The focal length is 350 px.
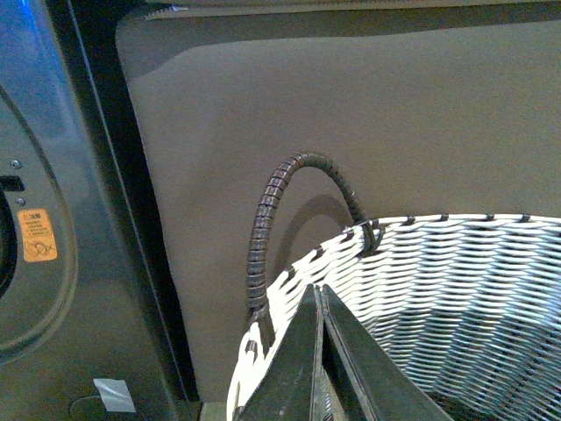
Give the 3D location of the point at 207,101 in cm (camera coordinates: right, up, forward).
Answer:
(-6.1, 9.4, 28.7)

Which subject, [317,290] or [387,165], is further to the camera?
[387,165]

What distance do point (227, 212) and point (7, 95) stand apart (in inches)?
7.80

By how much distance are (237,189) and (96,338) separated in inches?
10.05

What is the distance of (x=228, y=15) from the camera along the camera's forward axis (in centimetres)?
25.7

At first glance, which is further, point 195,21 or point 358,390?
point 195,21

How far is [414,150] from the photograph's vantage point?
29.8 centimetres

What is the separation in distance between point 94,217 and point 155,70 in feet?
0.48

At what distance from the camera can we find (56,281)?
1.204 feet

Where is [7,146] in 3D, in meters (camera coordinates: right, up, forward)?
(-0.233, 0.058, 0.295)

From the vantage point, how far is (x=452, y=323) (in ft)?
1.24

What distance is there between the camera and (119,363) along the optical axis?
16.77 inches

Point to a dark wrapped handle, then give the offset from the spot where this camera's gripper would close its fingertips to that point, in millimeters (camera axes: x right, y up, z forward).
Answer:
(258, 249), offset (-21, 3, 101)

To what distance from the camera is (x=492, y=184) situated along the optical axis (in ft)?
1.02

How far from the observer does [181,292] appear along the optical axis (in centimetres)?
39.2

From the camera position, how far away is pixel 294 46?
26.3 cm

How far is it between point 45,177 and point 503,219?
417mm

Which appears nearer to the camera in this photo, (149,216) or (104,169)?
(104,169)
